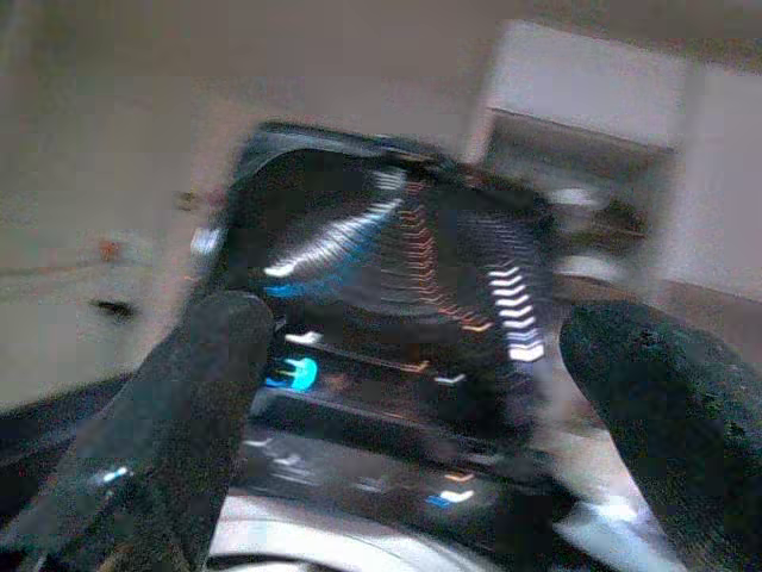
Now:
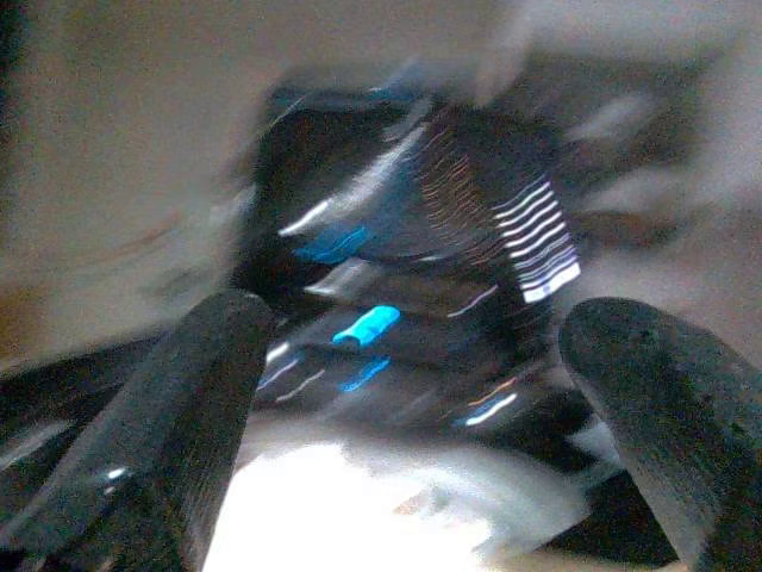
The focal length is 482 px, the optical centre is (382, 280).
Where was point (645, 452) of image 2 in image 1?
on the gripper
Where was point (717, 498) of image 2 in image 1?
on the gripper
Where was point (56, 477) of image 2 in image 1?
on the gripper
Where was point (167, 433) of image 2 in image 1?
on the gripper
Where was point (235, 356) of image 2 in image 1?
on the gripper
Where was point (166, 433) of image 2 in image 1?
on the gripper
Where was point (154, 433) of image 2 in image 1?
on the gripper
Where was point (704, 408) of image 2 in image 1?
on the gripper
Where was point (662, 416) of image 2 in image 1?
on the gripper
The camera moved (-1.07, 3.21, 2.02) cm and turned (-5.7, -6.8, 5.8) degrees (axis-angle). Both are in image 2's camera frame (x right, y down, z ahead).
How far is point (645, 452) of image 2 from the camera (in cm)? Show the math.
In image 1: it moves with the camera, so can't triangulate
Estimated depth ≈ 7.8 cm
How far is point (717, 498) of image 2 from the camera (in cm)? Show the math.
In image 1: it moves with the camera, so can't triangulate
Estimated depth ≈ 6.3 cm
